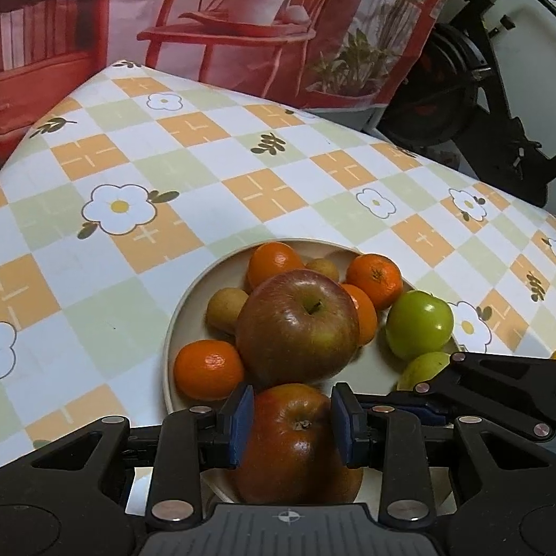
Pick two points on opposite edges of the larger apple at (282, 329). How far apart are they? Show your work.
Physical span ≈ 6.2 cm
Edge pixels: (235, 337), (358, 317)
Span in the image = √((358 − 235)² + (337 − 317)²) = 125 px
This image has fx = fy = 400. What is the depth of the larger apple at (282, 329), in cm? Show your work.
Depth = focal length × physical span / span in the image = 400 × 6.2 / 125 = 19.8 cm
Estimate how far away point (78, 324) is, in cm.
21.4
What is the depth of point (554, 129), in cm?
116.9
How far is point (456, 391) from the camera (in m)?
0.17
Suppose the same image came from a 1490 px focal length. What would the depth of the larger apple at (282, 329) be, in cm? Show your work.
Depth = focal length × physical span / span in the image = 1490 × 6.2 / 125 = 73.9 cm
